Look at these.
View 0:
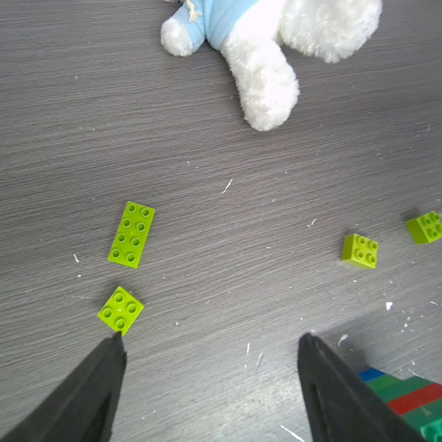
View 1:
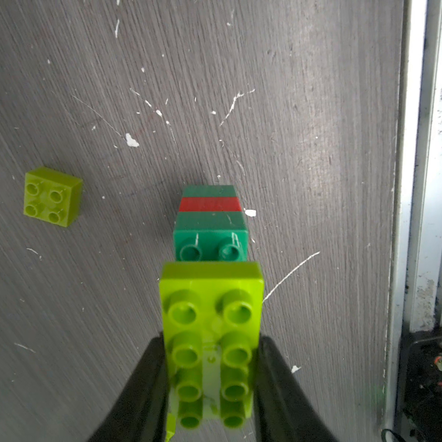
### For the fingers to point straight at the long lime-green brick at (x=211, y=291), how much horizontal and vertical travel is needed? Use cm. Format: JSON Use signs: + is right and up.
{"right_cm": 0.1, "up_cm": 4.2}

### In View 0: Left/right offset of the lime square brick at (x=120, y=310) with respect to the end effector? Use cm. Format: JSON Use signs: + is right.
{"right_cm": -8.3}

